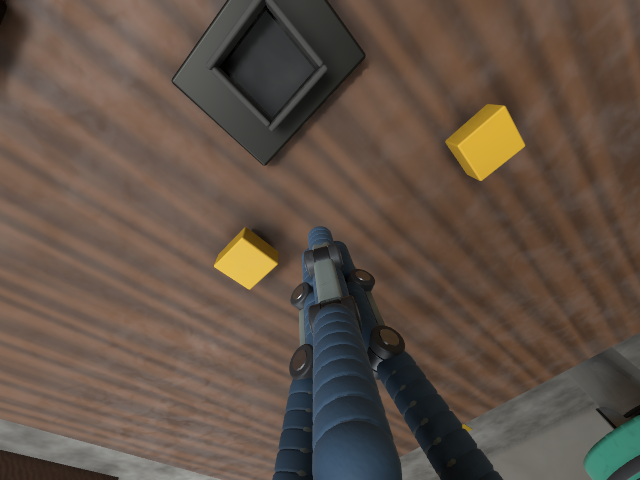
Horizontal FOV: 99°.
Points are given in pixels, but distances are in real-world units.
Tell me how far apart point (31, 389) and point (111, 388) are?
0.348 feet

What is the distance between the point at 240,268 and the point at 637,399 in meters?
0.83

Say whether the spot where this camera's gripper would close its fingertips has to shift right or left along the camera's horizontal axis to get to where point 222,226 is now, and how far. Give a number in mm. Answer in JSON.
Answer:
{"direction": "left", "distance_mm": 111}

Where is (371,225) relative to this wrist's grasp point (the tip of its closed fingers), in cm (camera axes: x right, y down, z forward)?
(5.8, -2.7, 14.5)

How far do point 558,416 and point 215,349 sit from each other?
3.37 metres

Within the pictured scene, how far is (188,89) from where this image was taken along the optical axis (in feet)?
0.74

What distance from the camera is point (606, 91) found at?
273 mm

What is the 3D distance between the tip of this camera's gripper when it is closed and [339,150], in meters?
0.14

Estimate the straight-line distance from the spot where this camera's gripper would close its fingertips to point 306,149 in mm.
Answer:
139

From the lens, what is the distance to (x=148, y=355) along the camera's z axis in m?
0.39

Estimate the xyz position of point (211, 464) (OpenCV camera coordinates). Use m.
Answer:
(-0.221, 0.458, 0.558)

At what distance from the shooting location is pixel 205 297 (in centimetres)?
34.9

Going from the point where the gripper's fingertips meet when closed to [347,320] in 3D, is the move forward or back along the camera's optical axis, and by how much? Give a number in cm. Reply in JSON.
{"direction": "back", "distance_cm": 8.9}

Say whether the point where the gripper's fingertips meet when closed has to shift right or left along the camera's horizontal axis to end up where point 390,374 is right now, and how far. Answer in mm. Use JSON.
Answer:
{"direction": "right", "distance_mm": 24}

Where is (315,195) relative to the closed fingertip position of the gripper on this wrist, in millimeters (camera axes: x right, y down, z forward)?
(-8, -58, 120)

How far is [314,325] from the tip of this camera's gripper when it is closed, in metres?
0.09

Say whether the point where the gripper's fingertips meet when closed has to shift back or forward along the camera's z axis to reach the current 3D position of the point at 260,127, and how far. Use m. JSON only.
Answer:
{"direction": "forward", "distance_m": 0.069}

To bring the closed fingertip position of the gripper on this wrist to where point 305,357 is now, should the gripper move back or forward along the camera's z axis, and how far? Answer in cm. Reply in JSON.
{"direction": "back", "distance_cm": 6.3}

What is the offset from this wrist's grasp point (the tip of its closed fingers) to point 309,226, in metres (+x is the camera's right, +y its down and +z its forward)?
(-0.015, -0.025, 0.138)

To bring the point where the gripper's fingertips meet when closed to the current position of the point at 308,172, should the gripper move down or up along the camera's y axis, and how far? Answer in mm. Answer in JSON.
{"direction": "up", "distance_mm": 80}
